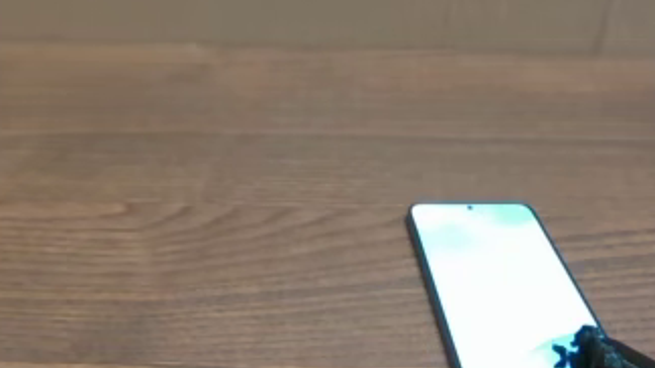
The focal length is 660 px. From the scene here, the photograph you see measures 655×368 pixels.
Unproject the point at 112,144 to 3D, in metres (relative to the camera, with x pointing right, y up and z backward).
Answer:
(-0.153, 0.028, -0.453)

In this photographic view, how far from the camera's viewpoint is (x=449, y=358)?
32.0 cm

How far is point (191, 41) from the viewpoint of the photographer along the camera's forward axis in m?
0.613

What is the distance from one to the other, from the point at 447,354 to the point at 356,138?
20.0 cm

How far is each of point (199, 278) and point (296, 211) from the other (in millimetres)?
80

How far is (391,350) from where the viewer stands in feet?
1.052

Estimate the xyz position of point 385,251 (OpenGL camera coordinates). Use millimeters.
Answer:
(31, -38, -381)

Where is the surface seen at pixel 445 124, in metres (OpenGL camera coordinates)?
(0.088, 0.046, -0.507)

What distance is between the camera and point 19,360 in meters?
0.297

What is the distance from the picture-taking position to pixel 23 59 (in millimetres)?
563

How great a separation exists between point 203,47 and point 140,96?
0.111 meters

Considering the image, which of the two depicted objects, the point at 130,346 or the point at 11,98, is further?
the point at 11,98

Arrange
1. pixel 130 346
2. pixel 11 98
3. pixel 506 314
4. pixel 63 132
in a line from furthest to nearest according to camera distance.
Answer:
1. pixel 11 98
2. pixel 63 132
3. pixel 506 314
4. pixel 130 346

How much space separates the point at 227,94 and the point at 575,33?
0.337m

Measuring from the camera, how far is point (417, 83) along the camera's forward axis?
56.2 centimetres

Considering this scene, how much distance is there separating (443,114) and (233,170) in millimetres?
180

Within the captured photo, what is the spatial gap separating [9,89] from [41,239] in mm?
208

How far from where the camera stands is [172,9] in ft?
1.956

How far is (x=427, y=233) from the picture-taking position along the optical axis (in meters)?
0.384

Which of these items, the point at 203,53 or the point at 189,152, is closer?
the point at 189,152

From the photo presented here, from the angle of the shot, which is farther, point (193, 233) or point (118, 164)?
point (118, 164)

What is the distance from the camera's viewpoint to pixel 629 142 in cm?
50.1

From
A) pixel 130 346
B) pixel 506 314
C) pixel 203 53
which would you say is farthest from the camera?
pixel 203 53
